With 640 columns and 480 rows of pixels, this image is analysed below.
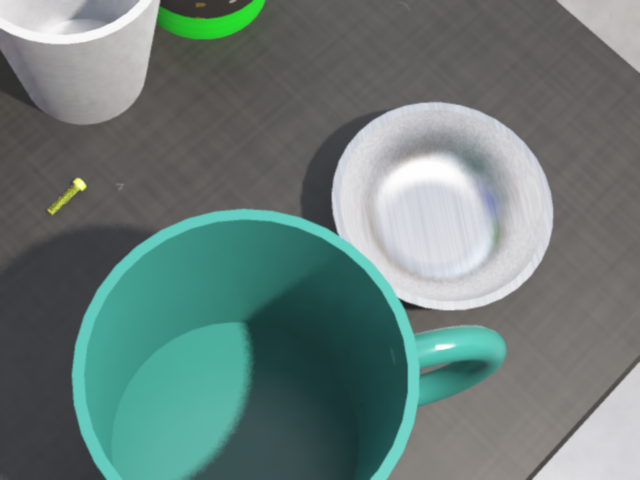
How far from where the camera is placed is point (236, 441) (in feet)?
1.266

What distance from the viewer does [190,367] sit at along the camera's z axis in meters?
0.393

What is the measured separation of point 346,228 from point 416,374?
4.24 inches

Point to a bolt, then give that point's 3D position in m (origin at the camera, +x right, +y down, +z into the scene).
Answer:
[67,195], at (-0.092, -0.016, 0.412)

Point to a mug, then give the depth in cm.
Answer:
(258, 357), 39.7 cm

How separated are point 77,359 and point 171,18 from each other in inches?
7.25

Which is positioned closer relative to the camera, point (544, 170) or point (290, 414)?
point (290, 414)

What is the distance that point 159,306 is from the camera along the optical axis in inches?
13.86

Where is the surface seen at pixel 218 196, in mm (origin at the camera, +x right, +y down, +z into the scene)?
(-38, -16, 421)

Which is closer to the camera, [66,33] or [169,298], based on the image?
[169,298]

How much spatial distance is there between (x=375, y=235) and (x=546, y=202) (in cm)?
6.3

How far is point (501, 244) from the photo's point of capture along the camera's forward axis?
417 mm

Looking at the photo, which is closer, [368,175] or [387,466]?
[387,466]

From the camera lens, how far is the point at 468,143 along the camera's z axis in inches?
16.68

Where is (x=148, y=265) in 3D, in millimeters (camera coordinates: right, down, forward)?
(-47, 7, 312)

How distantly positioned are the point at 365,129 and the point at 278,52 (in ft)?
0.194

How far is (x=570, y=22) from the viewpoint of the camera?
46.4 cm

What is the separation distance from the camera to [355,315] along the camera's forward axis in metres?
0.339

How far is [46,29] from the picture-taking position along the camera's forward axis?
1.420 feet
